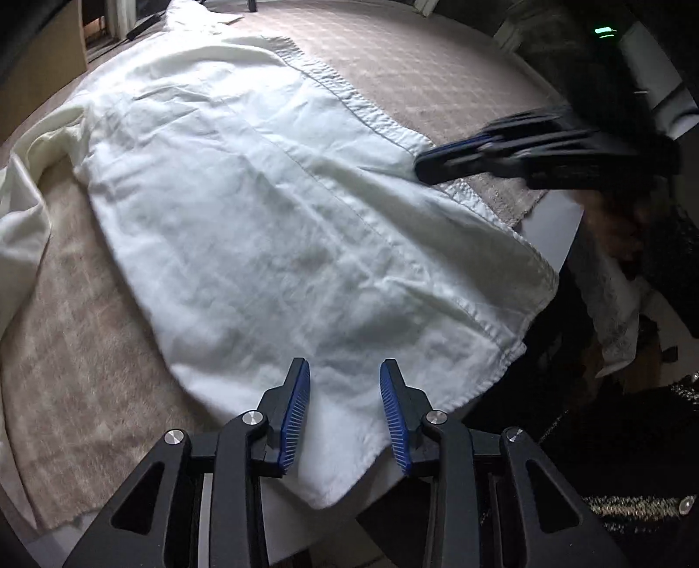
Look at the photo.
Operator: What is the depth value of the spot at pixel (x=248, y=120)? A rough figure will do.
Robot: 161 mm
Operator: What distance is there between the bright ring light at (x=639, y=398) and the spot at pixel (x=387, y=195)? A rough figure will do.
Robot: not in the image
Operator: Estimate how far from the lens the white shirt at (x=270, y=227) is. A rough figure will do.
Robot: 135 mm
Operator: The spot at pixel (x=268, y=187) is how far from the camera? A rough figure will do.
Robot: 141 mm
